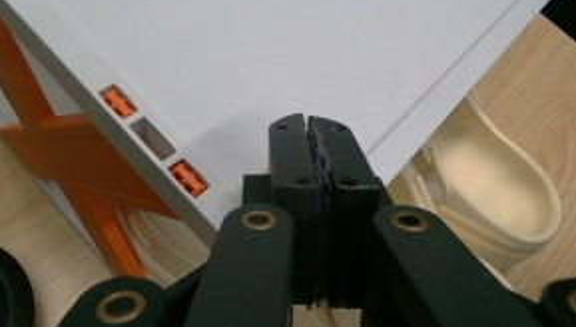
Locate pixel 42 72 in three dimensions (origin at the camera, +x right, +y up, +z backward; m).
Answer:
(-0.088, 0.033, -0.149)

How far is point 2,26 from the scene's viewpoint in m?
0.137

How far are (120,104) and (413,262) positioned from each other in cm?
7.7

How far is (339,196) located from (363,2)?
10.3cm

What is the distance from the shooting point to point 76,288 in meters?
0.236

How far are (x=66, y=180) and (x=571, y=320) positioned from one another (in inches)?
7.25

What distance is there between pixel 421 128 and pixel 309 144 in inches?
2.07

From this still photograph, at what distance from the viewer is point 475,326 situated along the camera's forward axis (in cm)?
5.5

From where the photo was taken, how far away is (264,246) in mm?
67

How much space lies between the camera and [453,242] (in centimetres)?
7.1

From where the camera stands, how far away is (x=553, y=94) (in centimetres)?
45.9

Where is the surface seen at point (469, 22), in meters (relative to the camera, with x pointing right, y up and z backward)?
(0.070, 0.055, -0.170)

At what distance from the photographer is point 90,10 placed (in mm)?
117

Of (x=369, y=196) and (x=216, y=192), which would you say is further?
(x=216, y=192)

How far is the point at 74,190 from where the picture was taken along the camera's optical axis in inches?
7.35

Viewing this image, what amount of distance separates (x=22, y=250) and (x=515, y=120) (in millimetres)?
417

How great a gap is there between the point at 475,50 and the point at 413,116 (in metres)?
0.048

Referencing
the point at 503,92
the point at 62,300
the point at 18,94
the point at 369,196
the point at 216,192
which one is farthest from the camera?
the point at 503,92

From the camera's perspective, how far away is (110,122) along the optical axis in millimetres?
104

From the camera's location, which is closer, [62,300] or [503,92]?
[62,300]

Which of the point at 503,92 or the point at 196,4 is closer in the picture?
the point at 196,4

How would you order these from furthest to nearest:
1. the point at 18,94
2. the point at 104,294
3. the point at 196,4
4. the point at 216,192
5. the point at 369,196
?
1. the point at 18,94
2. the point at 196,4
3. the point at 216,192
4. the point at 369,196
5. the point at 104,294

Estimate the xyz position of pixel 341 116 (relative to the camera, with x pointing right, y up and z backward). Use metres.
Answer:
(0.016, 0.014, -0.129)
